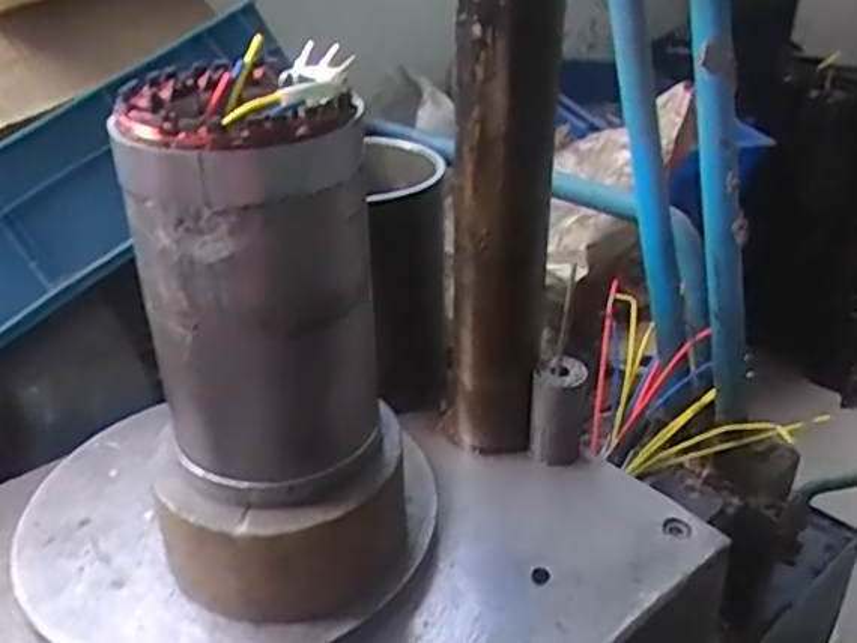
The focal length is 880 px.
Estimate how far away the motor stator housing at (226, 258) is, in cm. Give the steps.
Edges: (220, 59), (309, 479)
Physical size ~ 22.6 cm
Apparent size = sqrt((309 - 220)**2 + (479 - 59)**2) = 429 px
Distance = focal length * physical size / apparent size = 880 * 22.6 / 429 = 46.4 cm
